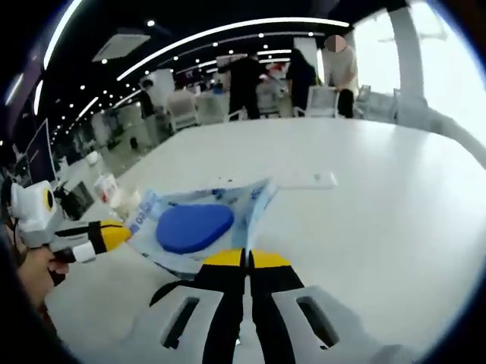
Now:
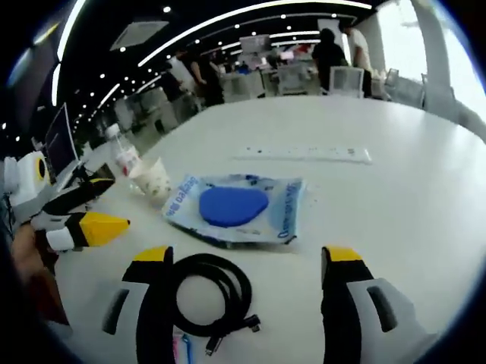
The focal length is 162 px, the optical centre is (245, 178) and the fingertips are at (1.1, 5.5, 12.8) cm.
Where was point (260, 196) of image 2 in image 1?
[224, 211]
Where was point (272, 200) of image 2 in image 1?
[237, 216]
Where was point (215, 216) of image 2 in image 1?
[171, 240]
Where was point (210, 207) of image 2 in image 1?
[168, 230]
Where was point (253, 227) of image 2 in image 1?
[211, 252]
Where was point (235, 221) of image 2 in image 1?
[192, 244]
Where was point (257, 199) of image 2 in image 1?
[219, 215]
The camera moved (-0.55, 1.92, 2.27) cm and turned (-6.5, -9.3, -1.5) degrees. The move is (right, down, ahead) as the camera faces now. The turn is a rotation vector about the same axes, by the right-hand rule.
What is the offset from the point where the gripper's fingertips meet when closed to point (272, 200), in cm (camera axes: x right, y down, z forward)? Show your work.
In image 1: (237, 216)
Lens distortion: small
Corrected for the turn = (237, 216) rotated by (6.5, 9.3, 1.5) degrees = (263, 197)
Shift in x = 263 - 272 = -9 px, too small to triangulate
Depth: about 21.9 cm
Right of the camera = (x - centre x) * depth / focal length = (272 - 245) * 21.9 / 162 = 3.6 cm
Down from the camera = (y - centre y) * depth / focal length = (200 - 178) * 21.9 / 162 = 3.0 cm
From the fingertips = (right, down, depth) - fingertips = (3.6, 3.0, 21.9) - (1.1, 5.5, 12.8) = (2.5, -2.5, 9.1) cm
Would closing now pinch that exact spot? no
